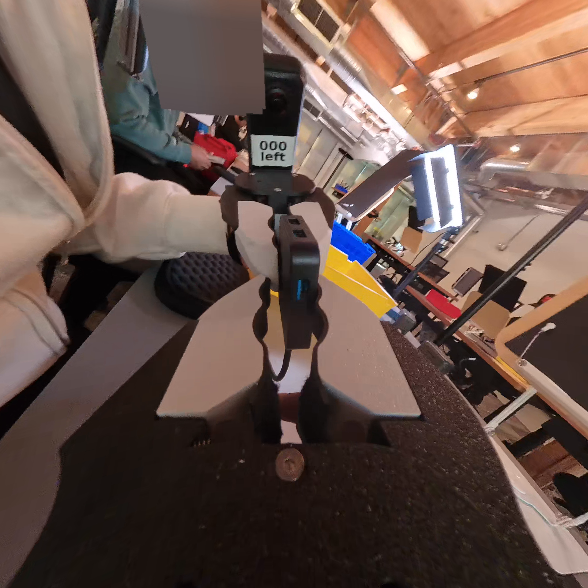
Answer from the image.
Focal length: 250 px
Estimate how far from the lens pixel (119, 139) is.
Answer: around 79.4cm
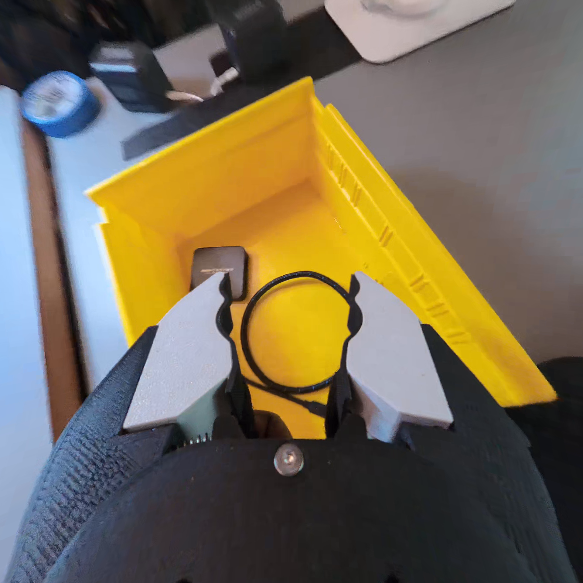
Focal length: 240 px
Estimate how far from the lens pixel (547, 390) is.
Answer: around 13.2cm
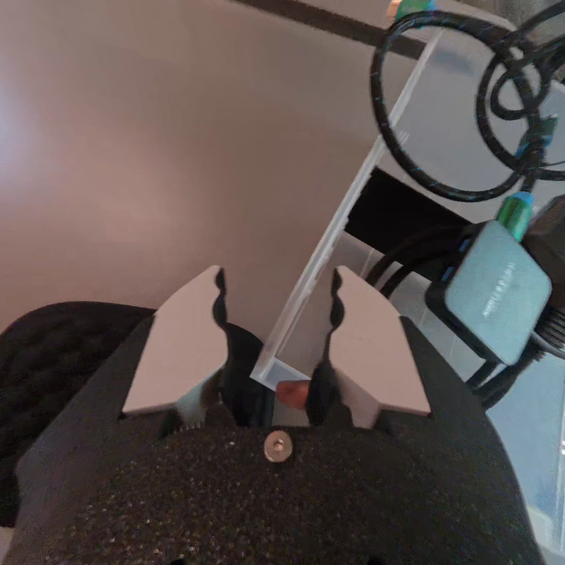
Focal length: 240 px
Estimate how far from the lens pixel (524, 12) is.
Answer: around 189.5cm
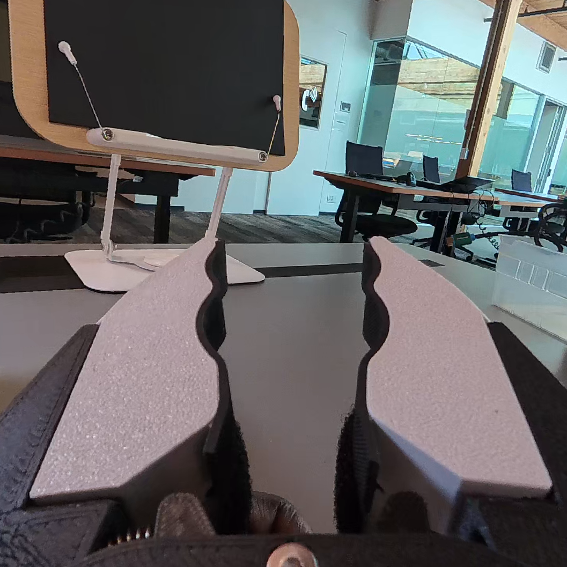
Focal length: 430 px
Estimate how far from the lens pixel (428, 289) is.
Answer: around 10.0cm
